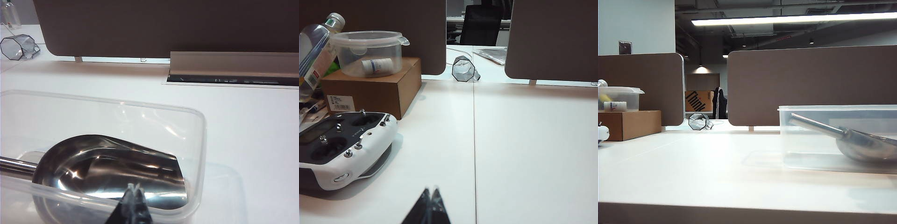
Give me the depth of the metal ice scoop seen at [112, 170].
Answer:
25 cm, roughly.
Is the spot at [196, 179] located more distant from the camera compared to the spot at [77, 74]?
Answer:
No.
Roughly how far is the spot at [77, 74] from the metal ice scoop seen at [112, 170] in the actual scene?
Answer:
45 cm or so.
